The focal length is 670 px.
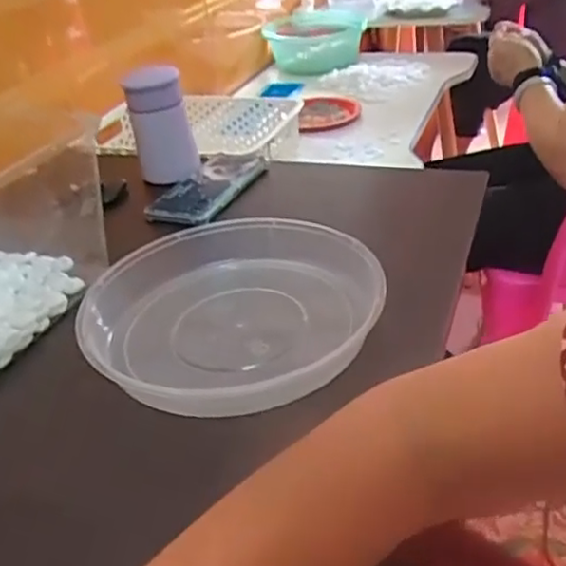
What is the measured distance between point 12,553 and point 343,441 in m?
0.208

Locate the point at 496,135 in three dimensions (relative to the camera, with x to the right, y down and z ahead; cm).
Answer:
(87.7, -60.8, 268.5)

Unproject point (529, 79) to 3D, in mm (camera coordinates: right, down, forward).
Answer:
(403, -334, 1063)

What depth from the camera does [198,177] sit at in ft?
2.635

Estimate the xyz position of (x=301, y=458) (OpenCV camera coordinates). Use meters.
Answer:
(0.009, 0.084, 0.320)

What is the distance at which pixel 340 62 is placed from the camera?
1589 millimetres

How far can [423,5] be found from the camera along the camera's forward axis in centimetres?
175.2

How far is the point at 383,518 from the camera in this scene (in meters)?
0.301

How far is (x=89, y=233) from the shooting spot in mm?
720

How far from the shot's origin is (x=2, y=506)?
0.407 meters

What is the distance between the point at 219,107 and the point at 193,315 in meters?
0.611

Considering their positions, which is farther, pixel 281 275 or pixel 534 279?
pixel 534 279

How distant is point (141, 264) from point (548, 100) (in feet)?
2.566

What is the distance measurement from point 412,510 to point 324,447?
50 mm

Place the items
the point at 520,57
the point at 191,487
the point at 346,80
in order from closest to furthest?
the point at 191,487 → the point at 520,57 → the point at 346,80

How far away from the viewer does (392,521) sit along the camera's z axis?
0.302 metres

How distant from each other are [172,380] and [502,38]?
92.2 centimetres

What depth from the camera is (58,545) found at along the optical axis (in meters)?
0.392

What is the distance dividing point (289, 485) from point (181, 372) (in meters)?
0.214

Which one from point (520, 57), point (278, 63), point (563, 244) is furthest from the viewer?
point (278, 63)

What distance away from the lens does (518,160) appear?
1.257m

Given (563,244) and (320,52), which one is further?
(320,52)

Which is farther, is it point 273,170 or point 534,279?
point 534,279
